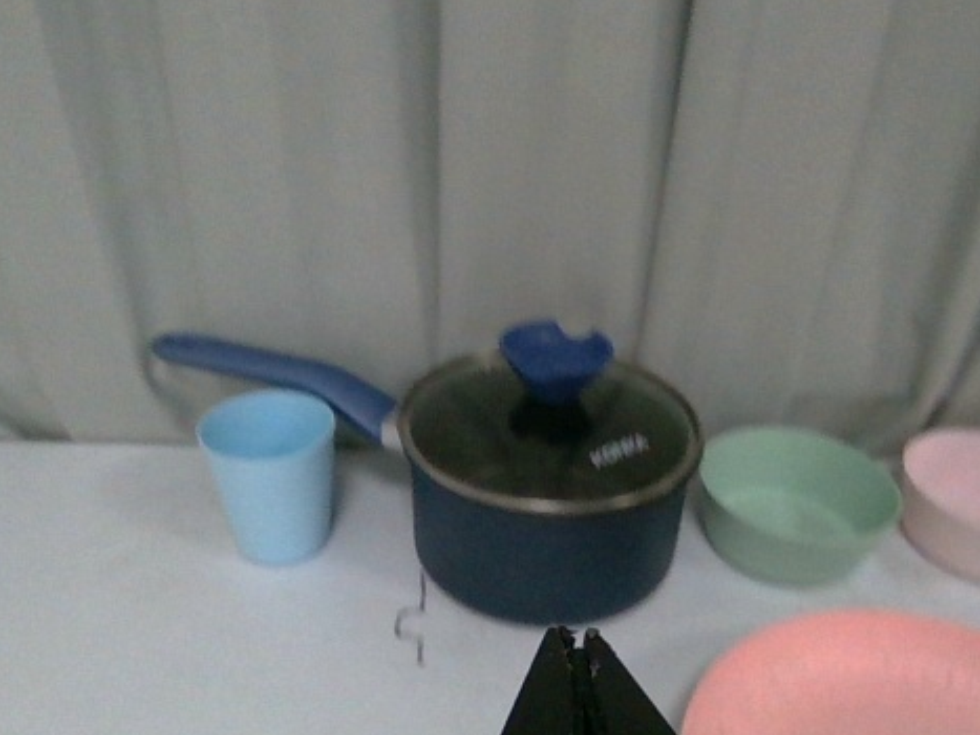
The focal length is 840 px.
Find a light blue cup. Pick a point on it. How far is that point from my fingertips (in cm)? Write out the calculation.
Where the fingertips would meet: pixel (553, 636), depth ~ 10.2 cm
Light blue cup: pixel (263, 437), depth ~ 51.4 cm
Ahead = object depth - fingertip depth = 51.4 - 10.2 = 41.2 cm
Right of the fingertips ~ -14.2 cm
Down from the fingertips ~ -3.5 cm
Straight-line distance = sqrt(ahead**2 + right**2 + down**2) = sqrt(41.2**2 + (-14.2)**2 + (-3.5)**2) = 43.7 cm
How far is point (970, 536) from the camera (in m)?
0.487
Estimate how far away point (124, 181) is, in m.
0.476
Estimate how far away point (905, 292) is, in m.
0.524
